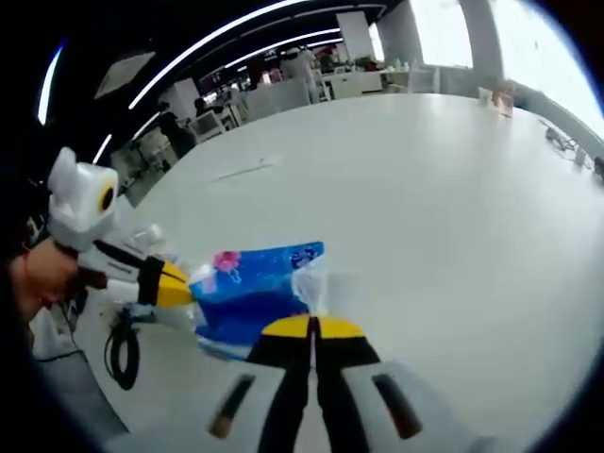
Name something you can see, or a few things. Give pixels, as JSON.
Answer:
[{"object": "black cable", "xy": [123, 354]}]

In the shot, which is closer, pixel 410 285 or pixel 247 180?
pixel 410 285

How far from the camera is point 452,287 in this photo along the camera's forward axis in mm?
139

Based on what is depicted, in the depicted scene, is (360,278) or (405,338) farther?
(360,278)

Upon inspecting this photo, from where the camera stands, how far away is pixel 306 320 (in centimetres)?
10.5

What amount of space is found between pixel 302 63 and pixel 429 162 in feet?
8.125

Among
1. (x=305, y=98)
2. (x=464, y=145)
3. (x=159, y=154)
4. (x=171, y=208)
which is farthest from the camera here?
(x=159, y=154)

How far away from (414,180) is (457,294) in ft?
0.568

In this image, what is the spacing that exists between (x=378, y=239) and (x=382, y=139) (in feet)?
0.872

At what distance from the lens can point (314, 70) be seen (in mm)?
1983

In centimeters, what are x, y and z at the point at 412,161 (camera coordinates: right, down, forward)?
(16.7, -11.1, 28.1)

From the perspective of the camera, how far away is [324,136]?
17.38 inches

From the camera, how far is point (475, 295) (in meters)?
0.124

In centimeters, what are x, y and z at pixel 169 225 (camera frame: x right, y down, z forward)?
(-32.6, -1.0, 37.0)

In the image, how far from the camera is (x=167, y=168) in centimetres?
351.1

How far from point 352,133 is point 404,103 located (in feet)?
1.160

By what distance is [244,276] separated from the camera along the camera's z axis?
0.167 m

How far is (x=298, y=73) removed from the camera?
1.889m
